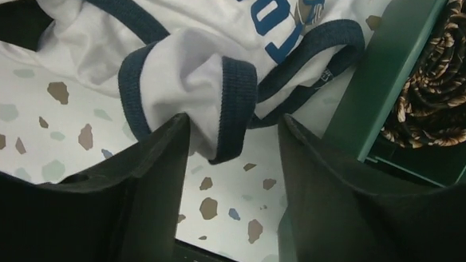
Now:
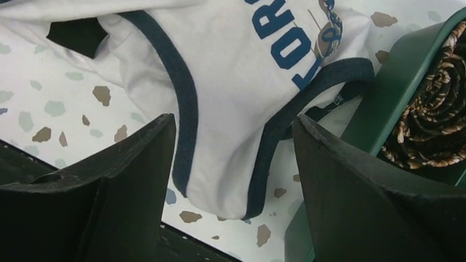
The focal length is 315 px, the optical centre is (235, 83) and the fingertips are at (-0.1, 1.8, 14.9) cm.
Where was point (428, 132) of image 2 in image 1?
[432, 106]
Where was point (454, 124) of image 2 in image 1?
[461, 94]
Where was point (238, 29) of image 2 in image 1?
out of view
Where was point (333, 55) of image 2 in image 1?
[315, 21]
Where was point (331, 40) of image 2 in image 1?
[313, 3]
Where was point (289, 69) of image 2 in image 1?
[264, 37]
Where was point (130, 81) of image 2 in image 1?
[86, 72]
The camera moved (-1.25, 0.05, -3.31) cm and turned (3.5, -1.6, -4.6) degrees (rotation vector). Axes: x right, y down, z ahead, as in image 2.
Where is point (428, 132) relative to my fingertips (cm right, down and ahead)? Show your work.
Match in image 1: (432, 106)
Lens distortion: small
With the camera's turn undone = (432, 106) rotated by (-3.5, 1.6, 4.6) degrees = (443, 143)
Disparity in x = 443 - 428 = 15 px
Pixels from centre = 443 - 235 = 208 px
Depth = (focal length * move right - pixels from centre * move ahead) / disparity = (315 * (-1.25) - 208 * (-3.31)) / 15 = (-393.75 - (-688.48)) / 15 = 294.73 / 15 = 19.6 cm
Right of the camera: about 12.2 cm
Down from the camera: about 3.0 cm
Offset = (right, down, depth) - fingertips = (12.2, 3.0, 19.6) - (-0.1, 1.8, 14.9) = (12.3, 1.2, 4.7) cm
Between the fingers? no
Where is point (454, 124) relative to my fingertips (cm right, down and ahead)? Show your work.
Match in image 1: (461, 94)
Lens distortion: small
With the camera's turn undone = (461, 94) rotated by (-3.5, 1.6, 4.6) degrees = (474, 133)
Disparity in x = 474 - 454 = 20 px
Pixels from centre = 474 - 235 = 239 px
Depth = (focal length * move right - pixels from centre * move ahead) / disparity = (315 * (-1.25) - 239 * (-3.31)) / 20 = (-393.75 - (-791.09)) / 20 = 397.34 / 20 = 19.9 cm
Right of the camera: about 14.1 cm
Down from the camera: about 2.6 cm
Offset = (right, down, depth) - fingertips = (14.1, 2.6, 19.9) - (-0.1, 1.8, 14.9) = (14.2, 0.8, 5.0) cm
Between the fingers? no
